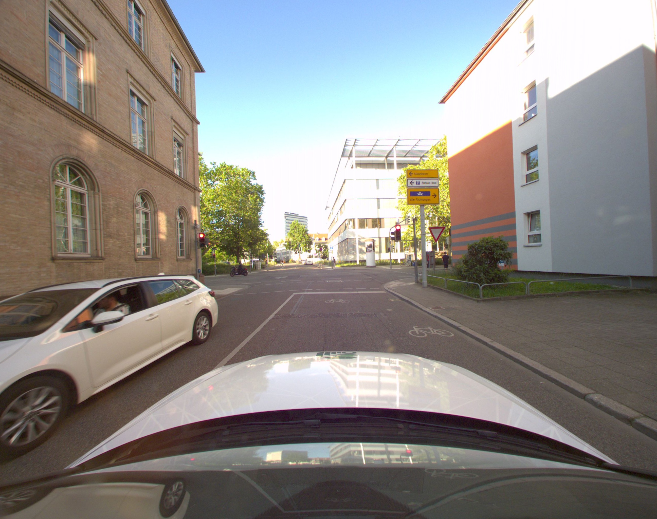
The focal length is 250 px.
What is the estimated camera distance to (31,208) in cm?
588

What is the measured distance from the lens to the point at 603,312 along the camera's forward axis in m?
5.49

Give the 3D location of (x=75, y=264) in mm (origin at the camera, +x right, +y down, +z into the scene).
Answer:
(-7303, 190, 6973)

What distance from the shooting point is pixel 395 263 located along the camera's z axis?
41.0m

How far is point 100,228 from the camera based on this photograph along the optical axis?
784 cm

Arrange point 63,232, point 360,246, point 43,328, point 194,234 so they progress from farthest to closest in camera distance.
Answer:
point 360,246 > point 194,234 > point 63,232 > point 43,328

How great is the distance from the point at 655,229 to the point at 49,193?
55.2 feet

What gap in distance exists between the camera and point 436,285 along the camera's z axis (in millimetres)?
10719

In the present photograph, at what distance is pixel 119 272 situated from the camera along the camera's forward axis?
8564 mm

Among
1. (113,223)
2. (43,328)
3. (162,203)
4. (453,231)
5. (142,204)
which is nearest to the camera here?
(43,328)

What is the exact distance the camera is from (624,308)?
568cm

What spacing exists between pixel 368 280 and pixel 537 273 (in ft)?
28.7

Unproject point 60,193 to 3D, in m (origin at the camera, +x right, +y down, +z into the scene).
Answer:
(-7.74, -1.80, 6.98)

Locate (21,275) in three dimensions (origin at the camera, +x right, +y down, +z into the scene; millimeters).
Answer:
(-7162, 403, 5647)

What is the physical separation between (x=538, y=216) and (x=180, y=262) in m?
17.4

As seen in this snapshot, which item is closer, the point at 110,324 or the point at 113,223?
the point at 110,324

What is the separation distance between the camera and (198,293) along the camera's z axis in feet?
16.4

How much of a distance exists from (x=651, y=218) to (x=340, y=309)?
951cm

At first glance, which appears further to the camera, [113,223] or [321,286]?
[321,286]

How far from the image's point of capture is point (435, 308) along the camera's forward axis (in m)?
7.33

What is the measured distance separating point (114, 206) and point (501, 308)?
1251 cm

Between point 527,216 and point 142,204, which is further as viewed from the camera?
point 527,216

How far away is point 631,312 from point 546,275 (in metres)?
5.93
